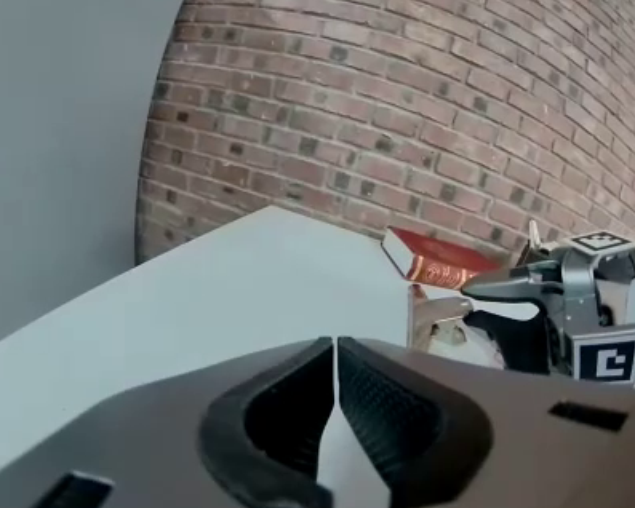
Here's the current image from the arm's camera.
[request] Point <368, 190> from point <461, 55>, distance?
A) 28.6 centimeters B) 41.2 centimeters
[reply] B) 41.2 centimeters
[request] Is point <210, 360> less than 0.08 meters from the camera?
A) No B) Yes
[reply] A) No
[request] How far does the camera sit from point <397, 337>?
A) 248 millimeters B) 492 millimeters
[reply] A) 248 millimeters
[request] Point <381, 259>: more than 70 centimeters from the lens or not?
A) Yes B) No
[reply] B) No
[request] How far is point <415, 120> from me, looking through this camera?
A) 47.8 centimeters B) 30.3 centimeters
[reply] A) 47.8 centimeters
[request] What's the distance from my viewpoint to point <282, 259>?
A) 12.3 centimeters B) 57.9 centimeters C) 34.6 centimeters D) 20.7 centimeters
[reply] C) 34.6 centimeters
